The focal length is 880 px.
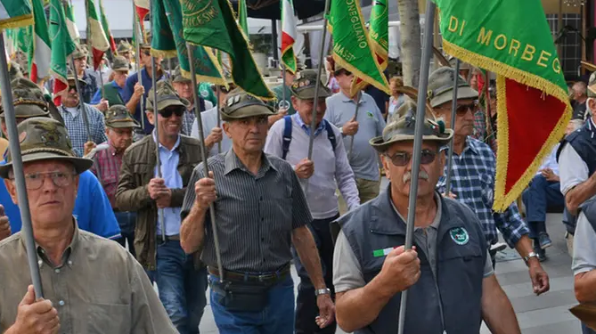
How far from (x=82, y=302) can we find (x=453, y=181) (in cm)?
308

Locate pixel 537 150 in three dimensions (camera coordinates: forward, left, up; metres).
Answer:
(3.80, -1.03, 0.07)

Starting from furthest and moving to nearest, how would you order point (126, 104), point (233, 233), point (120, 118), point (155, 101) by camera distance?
1. point (126, 104)
2. point (120, 118)
3. point (155, 101)
4. point (233, 233)

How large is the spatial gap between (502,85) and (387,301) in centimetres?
106

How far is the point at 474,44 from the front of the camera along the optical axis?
362cm

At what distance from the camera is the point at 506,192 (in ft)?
12.6

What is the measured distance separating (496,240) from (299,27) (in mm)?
17893

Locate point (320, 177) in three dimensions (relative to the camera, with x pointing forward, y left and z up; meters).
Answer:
(7.31, -0.19, -0.09)

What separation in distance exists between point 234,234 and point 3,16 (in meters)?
2.43

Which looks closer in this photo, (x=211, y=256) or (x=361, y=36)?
(x=211, y=256)

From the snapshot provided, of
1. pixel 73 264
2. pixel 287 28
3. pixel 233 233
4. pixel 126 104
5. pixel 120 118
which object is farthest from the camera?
pixel 126 104

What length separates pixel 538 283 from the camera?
17.1ft

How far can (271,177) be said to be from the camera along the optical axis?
552 centimetres

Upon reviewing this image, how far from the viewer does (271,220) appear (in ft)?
17.8

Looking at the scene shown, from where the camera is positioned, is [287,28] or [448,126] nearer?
[448,126]

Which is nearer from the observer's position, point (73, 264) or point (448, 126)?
point (73, 264)

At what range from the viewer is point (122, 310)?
3.36m

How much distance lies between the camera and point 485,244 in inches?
154

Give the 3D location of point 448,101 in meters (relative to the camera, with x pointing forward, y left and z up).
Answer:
(5.71, -0.98, 0.43)

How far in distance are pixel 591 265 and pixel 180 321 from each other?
10.4 feet

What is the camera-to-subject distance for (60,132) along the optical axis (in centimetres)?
360

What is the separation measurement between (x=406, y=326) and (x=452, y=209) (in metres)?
0.58

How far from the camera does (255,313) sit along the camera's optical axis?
5.38 meters
